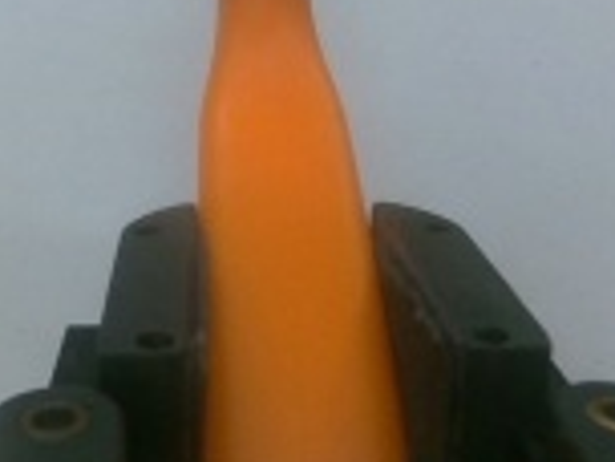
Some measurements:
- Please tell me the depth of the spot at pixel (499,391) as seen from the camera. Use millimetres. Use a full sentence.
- The spot at pixel (499,391) appears at a camera distance of 77 mm.
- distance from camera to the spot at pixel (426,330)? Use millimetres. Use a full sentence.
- Looking through the camera, the spot at pixel (426,330) is about 83 mm away.
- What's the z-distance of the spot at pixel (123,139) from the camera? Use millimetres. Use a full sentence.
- From where the picture was taken, the spot at pixel (123,139) is about 259 mm away.
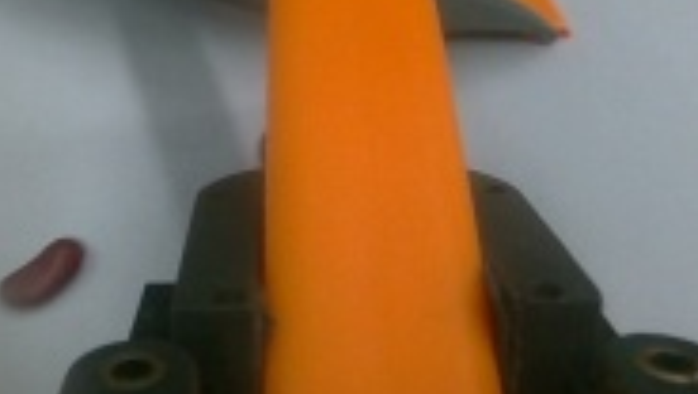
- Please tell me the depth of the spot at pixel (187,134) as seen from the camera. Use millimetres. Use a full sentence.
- The spot at pixel (187,134) appears at a camera distance of 175 mm.
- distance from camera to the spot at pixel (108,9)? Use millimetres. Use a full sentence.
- Looking through the camera, the spot at pixel (108,9) is about 194 mm away.
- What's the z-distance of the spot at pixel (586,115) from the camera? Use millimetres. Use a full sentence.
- From where the picture was taken, the spot at pixel (586,115) is about 205 mm away.
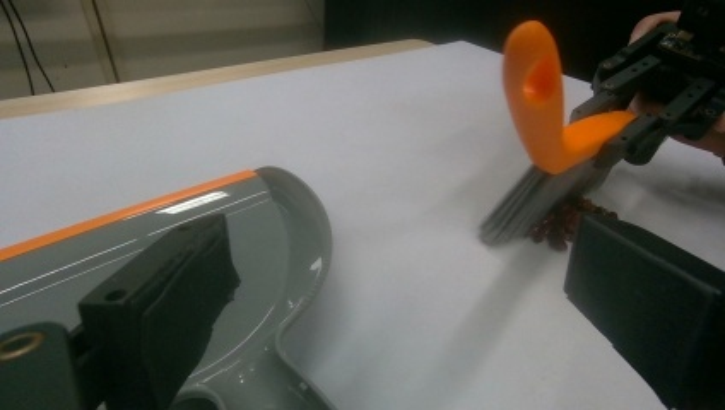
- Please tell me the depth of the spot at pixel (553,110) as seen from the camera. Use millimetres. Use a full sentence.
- The spot at pixel (553,110) appears at a camera distance of 162 mm.
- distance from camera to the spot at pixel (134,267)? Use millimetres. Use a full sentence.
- Looking through the camera, the spot at pixel (134,267) is about 66 mm away.
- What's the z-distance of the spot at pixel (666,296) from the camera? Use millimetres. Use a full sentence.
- From where the picture was taken, the spot at pixel (666,296) is about 66 mm away.
